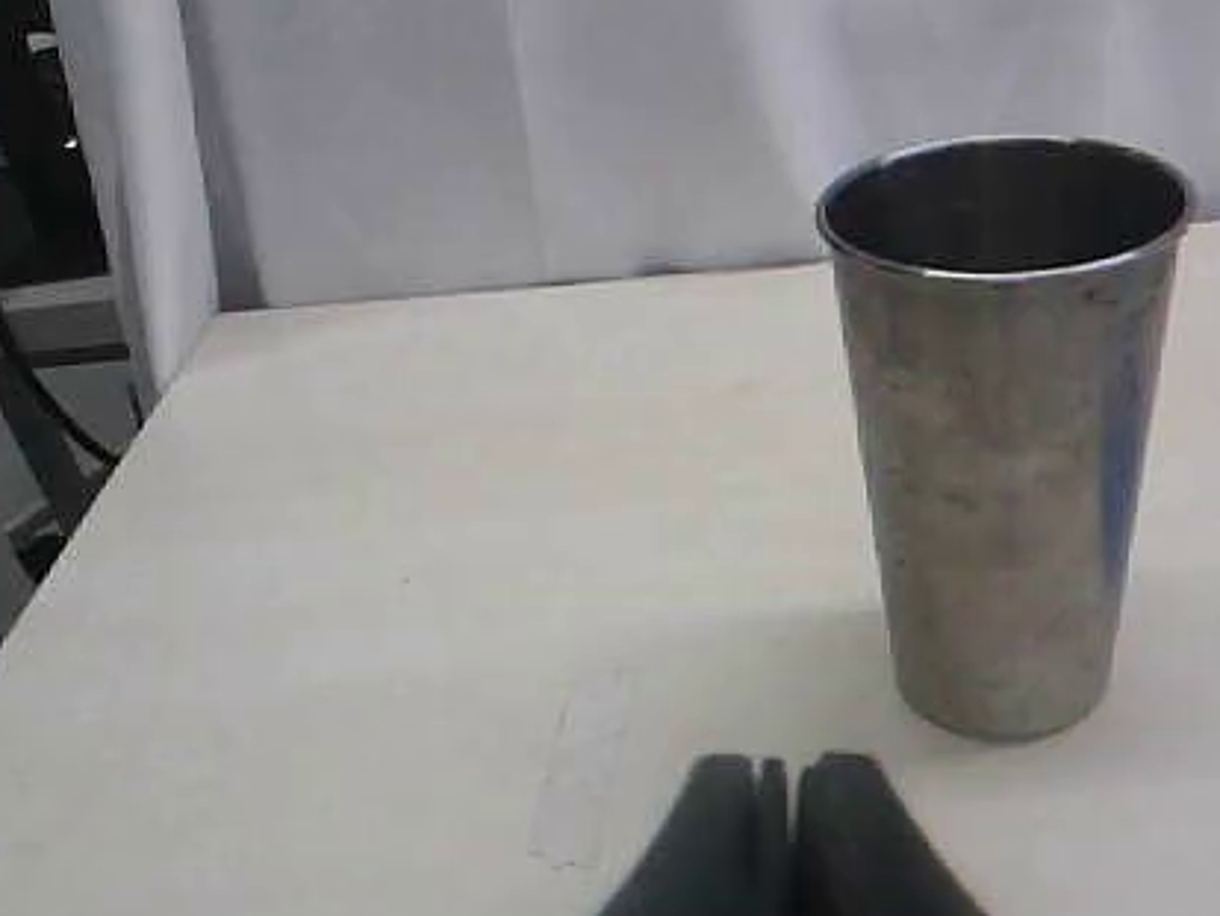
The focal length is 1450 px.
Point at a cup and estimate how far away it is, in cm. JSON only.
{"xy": [1003, 363], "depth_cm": 32.2}
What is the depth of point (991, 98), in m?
0.652
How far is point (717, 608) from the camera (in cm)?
46.4
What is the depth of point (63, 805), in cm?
41.2
